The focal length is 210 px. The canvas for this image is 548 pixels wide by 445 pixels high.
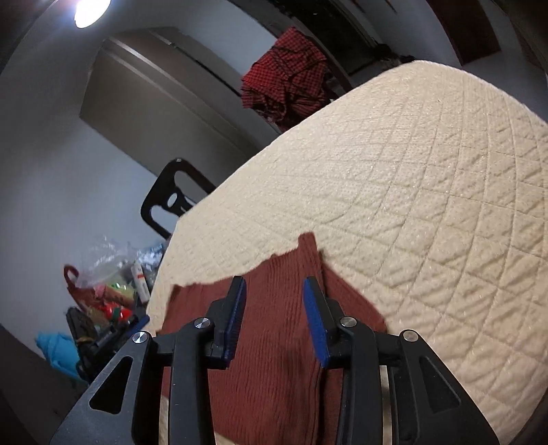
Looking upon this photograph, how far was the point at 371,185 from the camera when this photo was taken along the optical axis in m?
0.194

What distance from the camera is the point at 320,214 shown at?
227mm

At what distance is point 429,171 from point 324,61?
2.753 feet

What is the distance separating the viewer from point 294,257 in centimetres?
19.7

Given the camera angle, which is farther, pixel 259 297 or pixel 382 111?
pixel 382 111

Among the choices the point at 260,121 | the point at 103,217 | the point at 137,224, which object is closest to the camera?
the point at 103,217

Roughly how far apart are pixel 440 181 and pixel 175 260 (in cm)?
59.4

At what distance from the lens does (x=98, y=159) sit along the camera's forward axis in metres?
0.896

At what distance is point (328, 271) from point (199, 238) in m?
0.381

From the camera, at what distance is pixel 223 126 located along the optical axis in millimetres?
939

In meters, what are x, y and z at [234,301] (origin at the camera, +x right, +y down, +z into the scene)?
(-0.018, 0.033, 0.094)

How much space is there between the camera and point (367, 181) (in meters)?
0.200

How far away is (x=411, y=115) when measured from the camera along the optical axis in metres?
0.193

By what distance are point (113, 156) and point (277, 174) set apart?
1232 millimetres

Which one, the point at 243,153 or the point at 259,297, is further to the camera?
the point at 243,153

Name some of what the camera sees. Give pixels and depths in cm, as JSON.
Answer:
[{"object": "garment", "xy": [308, 243], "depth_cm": 18.9}, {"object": "mat", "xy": [411, 205], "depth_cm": 14.9}]

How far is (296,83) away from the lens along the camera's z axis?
75.7 cm

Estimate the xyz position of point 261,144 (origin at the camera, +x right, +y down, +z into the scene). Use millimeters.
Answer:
(-60, -463, 1082)
